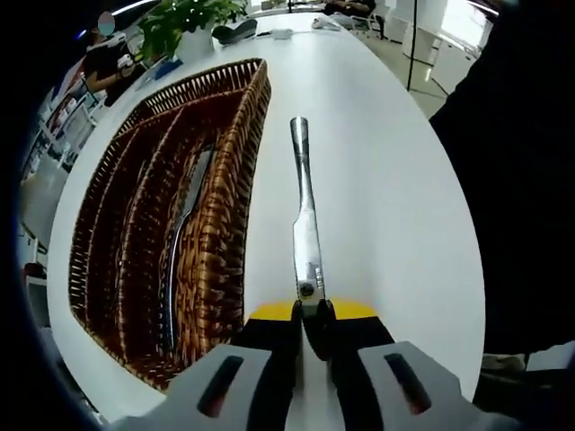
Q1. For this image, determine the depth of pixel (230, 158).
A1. 0.114 m.

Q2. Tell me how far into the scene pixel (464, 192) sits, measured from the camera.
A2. 0.150 m.

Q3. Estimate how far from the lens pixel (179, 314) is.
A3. 0.114 m.

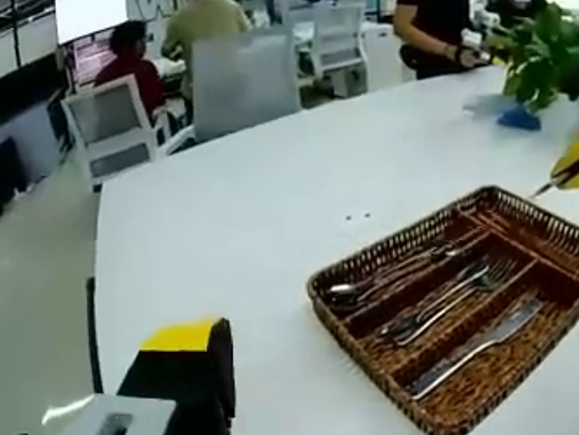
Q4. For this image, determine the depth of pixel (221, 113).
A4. 1.442 m.

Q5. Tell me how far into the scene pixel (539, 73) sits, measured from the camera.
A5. 0.628 m.

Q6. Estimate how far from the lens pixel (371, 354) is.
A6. 0.398 m.

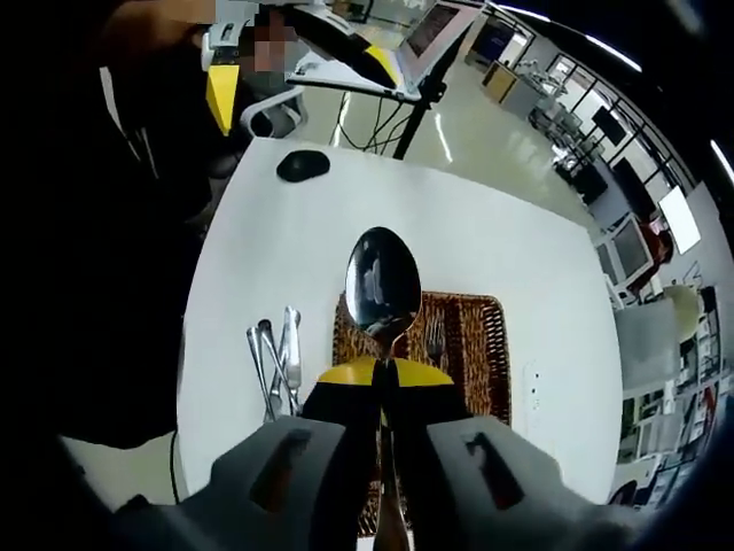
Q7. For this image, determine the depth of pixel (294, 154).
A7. 0.403 m.

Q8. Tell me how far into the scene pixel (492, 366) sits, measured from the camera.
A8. 0.334 m.

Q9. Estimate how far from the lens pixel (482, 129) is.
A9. 2.577 m.

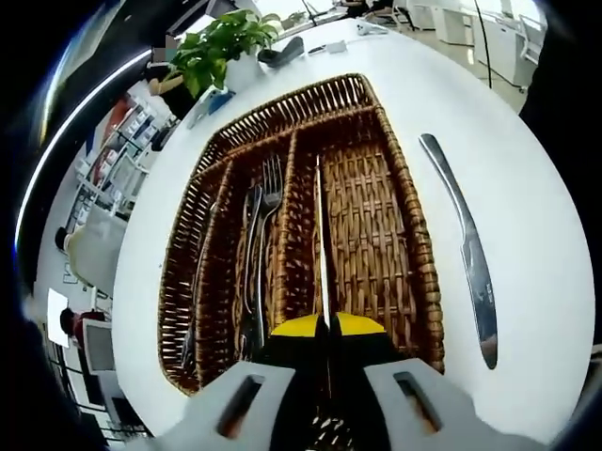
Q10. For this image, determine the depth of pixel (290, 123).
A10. 0.261 m.

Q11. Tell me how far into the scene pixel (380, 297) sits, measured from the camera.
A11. 0.130 m.

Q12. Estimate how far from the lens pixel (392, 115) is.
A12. 0.204 m.

